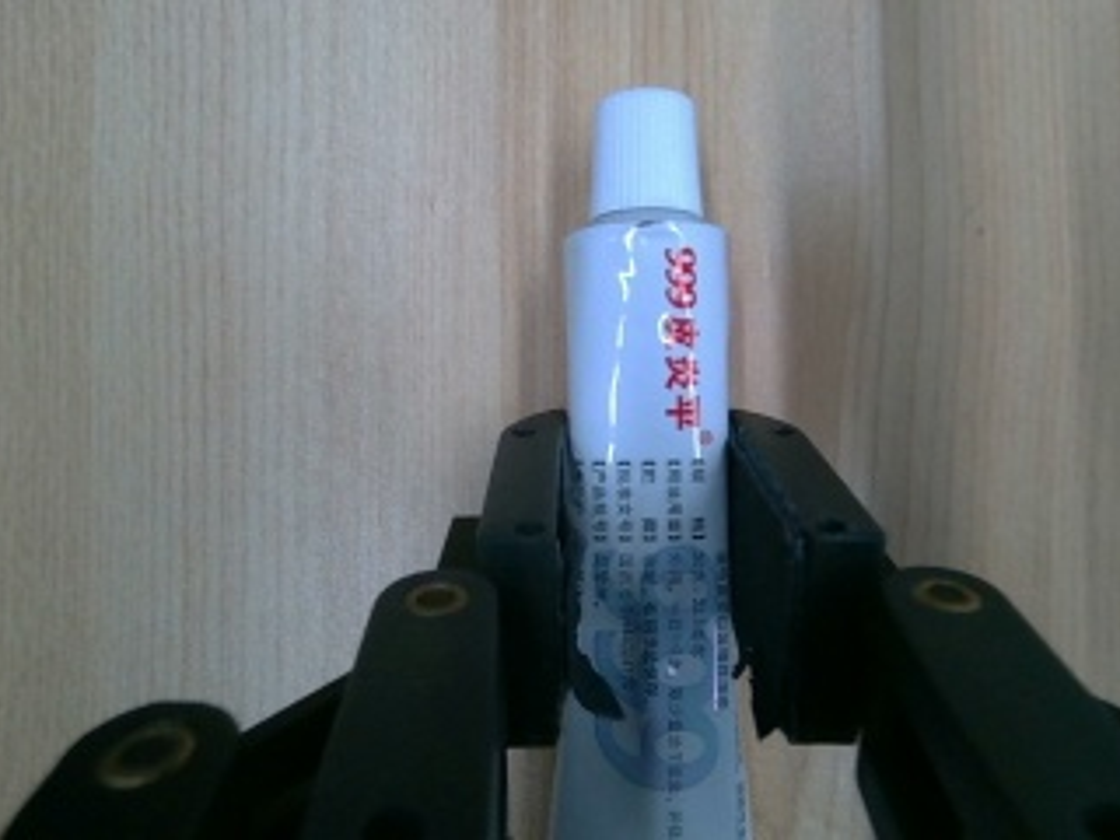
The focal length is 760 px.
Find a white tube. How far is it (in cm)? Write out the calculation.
Location: (649, 351)
Edge pixels: (568, 463), (726, 463)
Size in pixels = 726 - 568 = 158 px
Physical size: about 1.7 cm
Depth = focal length * physical size / size in pixels = 760 * 1.7 / 158 = 8.2 cm
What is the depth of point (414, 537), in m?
0.111
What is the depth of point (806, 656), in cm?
7.1
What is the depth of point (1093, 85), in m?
0.113
